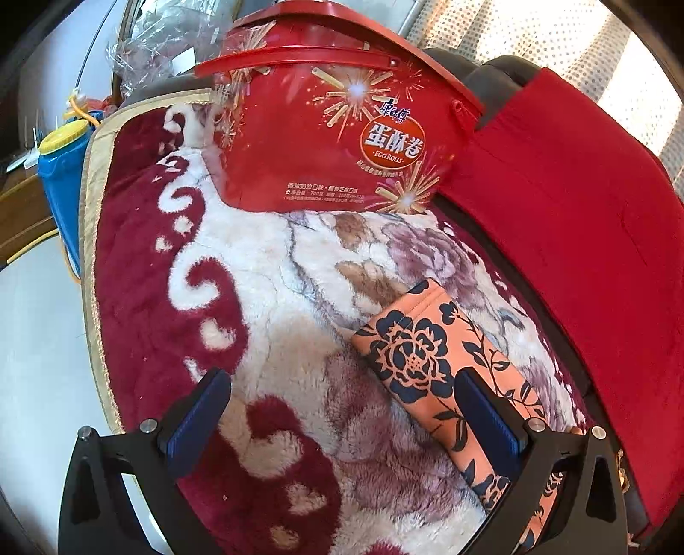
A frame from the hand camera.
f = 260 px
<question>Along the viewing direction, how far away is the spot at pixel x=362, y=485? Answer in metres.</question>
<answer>0.114 metres from the camera.</answer>
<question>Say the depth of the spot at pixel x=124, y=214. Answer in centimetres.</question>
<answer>16.4 centimetres or so.</answer>
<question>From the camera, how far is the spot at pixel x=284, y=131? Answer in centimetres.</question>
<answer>Its depth is about 17.4 centimetres.</answer>
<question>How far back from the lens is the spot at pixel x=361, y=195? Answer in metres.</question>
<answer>It's about 0.269 metres away.</answer>
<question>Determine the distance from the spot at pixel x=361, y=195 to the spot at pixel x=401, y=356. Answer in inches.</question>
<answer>My estimate is 7.2 inches.</answer>
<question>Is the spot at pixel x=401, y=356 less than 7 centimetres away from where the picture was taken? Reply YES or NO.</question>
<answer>NO</answer>
